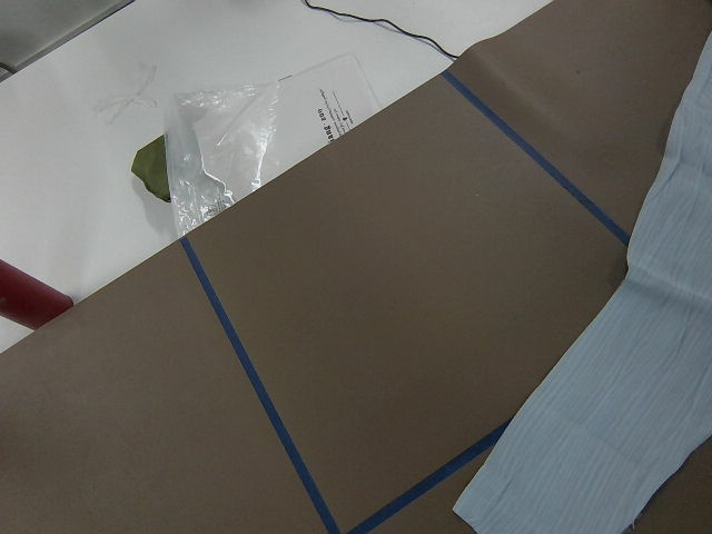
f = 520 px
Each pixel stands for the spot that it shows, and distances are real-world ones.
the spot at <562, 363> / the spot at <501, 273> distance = 10.9 cm
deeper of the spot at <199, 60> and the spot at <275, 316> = The spot at <199, 60>
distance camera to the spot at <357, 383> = 52.8 cm
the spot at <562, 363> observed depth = 49.5 cm
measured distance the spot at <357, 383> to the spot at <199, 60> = 71.1 cm
